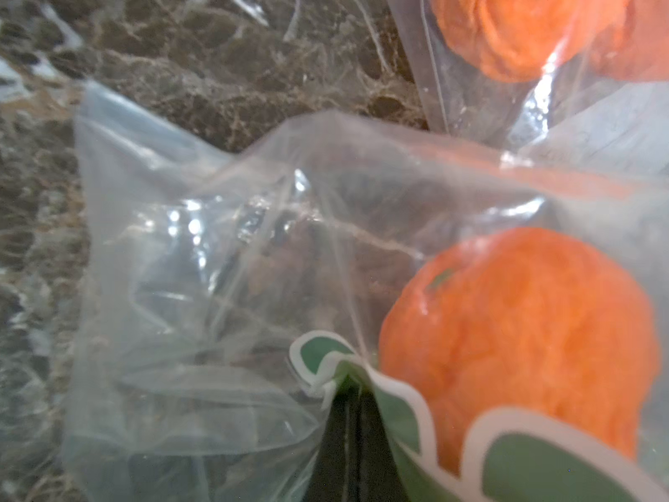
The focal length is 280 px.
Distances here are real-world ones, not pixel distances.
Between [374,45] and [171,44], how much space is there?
0.074 meters

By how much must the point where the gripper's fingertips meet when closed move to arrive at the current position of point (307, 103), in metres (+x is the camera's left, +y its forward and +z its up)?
(0.016, 0.011, 0.102)

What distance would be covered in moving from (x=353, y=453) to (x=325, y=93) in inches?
4.38

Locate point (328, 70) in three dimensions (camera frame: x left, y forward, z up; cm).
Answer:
(0.2, 10.8, 6.5)

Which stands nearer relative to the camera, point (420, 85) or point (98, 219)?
point (98, 219)

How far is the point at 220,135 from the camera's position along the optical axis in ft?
0.322

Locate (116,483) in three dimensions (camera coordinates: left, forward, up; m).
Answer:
(0.065, 0.088, -0.065)

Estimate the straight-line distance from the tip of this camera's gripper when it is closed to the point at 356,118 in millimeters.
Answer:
100

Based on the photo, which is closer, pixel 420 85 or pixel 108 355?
pixel 108 355

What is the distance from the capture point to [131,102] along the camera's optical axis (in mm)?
92

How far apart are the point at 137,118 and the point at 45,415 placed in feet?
0.281

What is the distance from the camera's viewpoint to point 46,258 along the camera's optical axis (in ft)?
0.282

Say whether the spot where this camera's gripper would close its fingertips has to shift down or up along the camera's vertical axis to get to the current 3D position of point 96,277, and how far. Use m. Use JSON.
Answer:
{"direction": "up", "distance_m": 0.043}

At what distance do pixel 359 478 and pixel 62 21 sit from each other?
14.5cm

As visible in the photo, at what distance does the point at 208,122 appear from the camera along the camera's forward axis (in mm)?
97

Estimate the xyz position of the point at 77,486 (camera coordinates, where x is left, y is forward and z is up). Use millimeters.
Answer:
(74, 86, -64)

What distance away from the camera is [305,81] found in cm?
10.6

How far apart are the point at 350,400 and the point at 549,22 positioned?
0.126m

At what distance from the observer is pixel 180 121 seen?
0.095m

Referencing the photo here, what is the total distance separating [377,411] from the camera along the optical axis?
78mm

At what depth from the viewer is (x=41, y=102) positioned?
0.087 meters

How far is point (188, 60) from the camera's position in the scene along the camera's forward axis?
0.097m

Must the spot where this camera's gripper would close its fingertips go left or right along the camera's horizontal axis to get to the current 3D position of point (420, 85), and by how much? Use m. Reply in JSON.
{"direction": "right", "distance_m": 0.031}

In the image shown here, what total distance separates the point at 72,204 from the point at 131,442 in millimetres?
69
